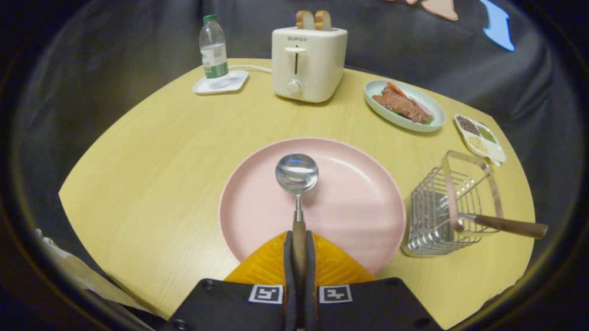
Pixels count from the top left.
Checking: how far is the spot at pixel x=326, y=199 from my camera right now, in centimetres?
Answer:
roughly 23.0 cm
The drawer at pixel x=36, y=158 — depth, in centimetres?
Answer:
No drawer in view, so I can't say.
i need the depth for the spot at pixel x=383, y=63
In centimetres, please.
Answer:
roughly 53.4 cm
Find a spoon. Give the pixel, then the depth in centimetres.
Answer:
x=297, y=174, 20.3 cm
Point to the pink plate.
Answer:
x=357, y=197
